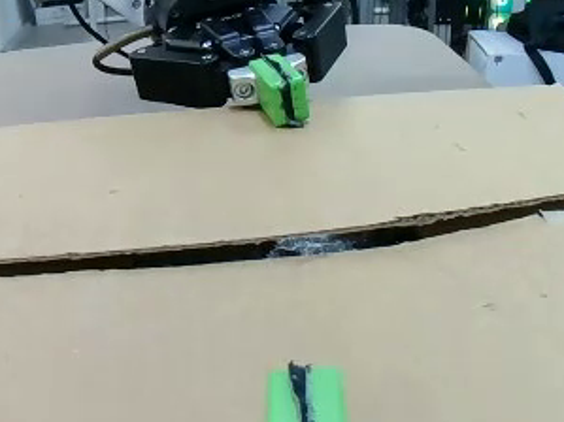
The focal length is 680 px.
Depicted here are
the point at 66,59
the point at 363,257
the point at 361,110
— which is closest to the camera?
the point at 363,257

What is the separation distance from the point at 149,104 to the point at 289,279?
41.7 cm

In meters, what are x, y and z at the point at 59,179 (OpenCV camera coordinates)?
(-0.091, -0.013, 0.269)

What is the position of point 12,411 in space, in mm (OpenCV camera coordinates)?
(-67, 50, 156)

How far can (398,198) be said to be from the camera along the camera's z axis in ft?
0.830

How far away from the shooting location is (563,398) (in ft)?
0.534

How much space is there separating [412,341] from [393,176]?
0.096 meters

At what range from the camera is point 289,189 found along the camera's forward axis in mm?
262

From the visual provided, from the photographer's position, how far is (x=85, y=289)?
20.8 centimetres

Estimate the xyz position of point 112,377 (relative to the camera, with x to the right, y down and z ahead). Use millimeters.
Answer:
(-43, 43, 167)

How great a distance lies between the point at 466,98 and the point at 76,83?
1.451 ft

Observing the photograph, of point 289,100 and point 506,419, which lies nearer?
point 506,419

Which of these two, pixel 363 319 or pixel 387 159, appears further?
pixel 387 159

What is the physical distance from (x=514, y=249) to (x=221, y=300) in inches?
3.99

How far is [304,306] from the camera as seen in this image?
201mm

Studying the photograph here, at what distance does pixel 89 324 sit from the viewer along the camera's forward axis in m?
0.193

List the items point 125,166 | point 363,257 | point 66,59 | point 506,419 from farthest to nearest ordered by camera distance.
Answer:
1. point 66,59
2. point 125,166
3. point 363,257
4. point 506,419

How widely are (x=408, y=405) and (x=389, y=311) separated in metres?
0.042

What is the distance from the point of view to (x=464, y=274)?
215 millimetres

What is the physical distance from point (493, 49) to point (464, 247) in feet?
6.254

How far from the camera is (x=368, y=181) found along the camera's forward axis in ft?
0.869

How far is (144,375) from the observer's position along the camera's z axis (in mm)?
168

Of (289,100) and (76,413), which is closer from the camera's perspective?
(76,413)
